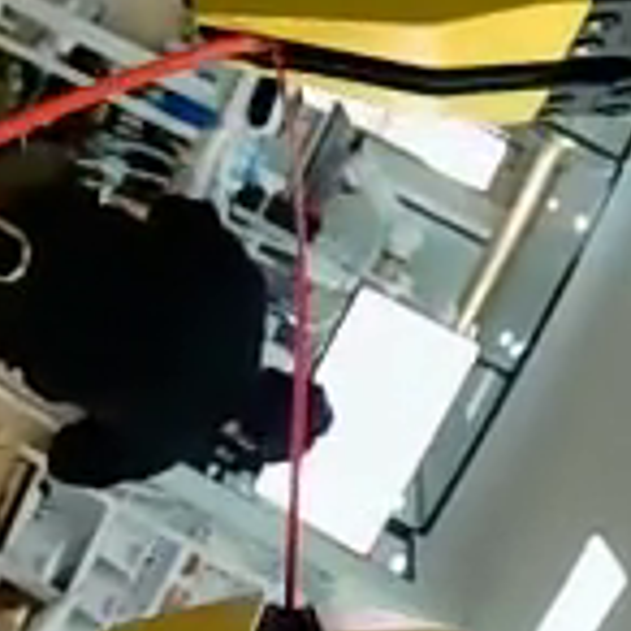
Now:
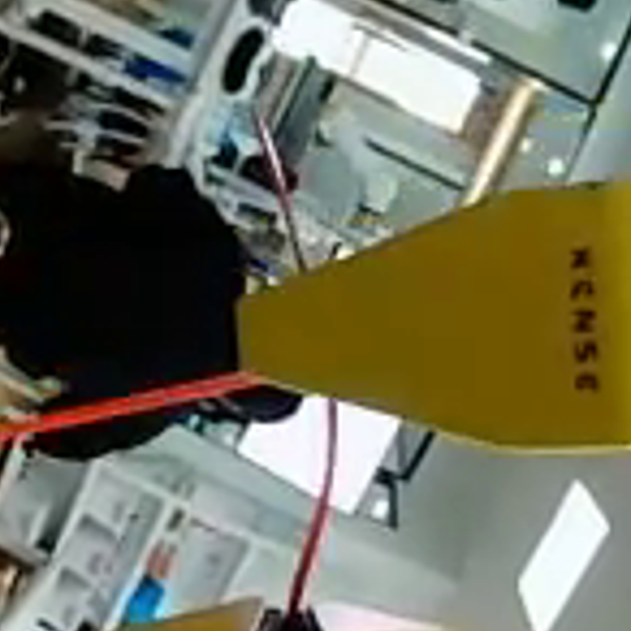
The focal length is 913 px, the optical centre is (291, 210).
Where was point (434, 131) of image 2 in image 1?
[461, 189]
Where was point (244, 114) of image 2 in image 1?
[268, 151]
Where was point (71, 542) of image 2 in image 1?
[85, 583]
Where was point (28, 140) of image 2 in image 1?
[54, 171]
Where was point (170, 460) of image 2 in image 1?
[186, 505]
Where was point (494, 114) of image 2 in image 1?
[522, 174]
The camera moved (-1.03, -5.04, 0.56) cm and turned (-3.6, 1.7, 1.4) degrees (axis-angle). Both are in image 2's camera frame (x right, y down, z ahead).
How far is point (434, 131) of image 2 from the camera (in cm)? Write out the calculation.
Same point in image 1: (461, 189)
Lens distortion: small
Without the rotation = (461, 189) rotated by (3.6, -1.7, -1.4) degrees = (432, 128)
Disparity in y = 128 - 131 = -3 px, too small to triangulate
Depth ≈ 574.9 cm
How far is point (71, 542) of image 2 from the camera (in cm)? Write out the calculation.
Same point in image 1: (85, 583)
Lens distortion: too large to triangulate
Depth ≈ 450.3 cm
